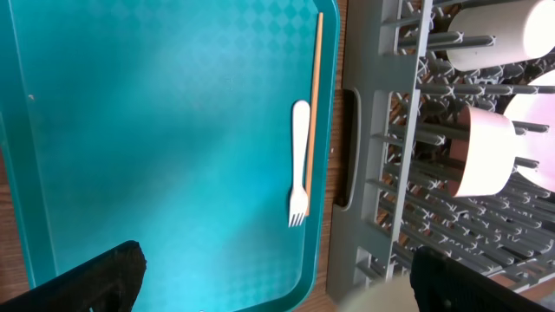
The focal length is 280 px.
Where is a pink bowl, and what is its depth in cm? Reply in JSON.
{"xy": [486, 152], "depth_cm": 31.3}
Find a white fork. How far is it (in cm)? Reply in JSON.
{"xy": [301, 108], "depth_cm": 32.2}
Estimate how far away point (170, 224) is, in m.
0.301
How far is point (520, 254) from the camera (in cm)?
52.3
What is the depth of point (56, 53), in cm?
22.6
